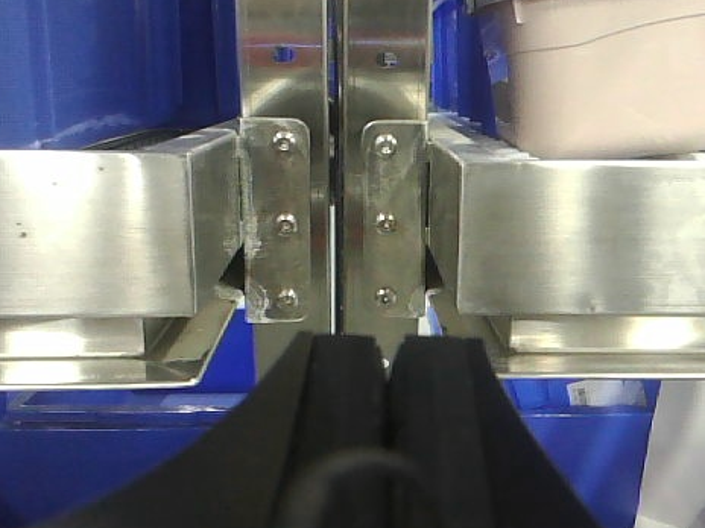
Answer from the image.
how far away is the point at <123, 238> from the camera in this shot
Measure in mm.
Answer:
around 304 mm
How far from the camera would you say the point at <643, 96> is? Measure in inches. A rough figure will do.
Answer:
around 20 in
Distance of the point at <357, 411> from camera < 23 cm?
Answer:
yes
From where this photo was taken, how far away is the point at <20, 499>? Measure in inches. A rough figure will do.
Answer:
around 34 in
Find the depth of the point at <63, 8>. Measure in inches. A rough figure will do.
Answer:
around 18 in
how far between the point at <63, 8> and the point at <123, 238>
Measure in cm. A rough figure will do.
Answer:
around 22 cm
